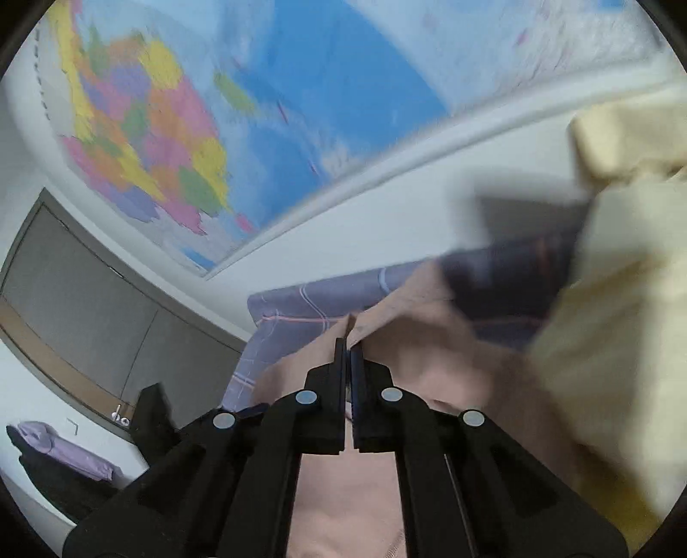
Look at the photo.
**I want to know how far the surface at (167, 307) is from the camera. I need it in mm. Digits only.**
1230

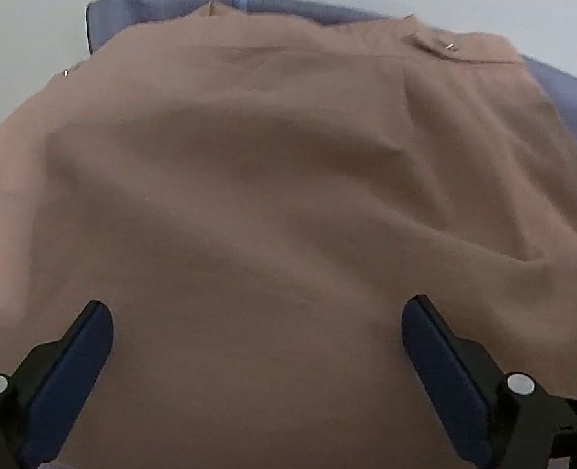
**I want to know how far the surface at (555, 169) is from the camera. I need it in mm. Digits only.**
163

